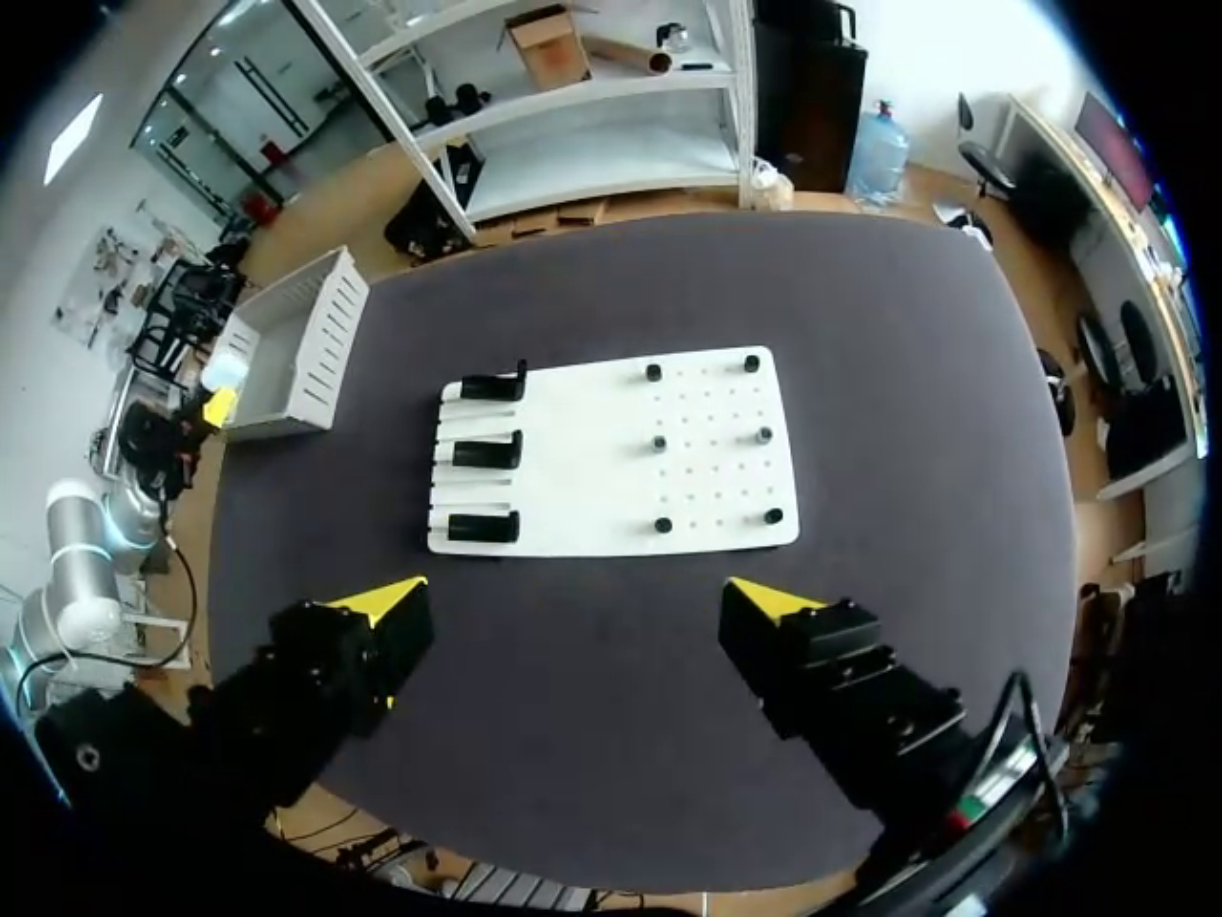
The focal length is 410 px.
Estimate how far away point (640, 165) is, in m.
1.261
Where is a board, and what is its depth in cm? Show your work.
Location: (611, 449)
Endpoints: (601, 361), (615, 556)
Apparent size = √((615 − 601)² + (556 − 361)²) = 196 px
Actual size ≈ 15.9 cm
Depth = focal length × actual size / apparent size = 410 × 15.9 / 196 = 33.3 cm
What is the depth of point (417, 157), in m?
1.082
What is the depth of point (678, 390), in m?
0.313
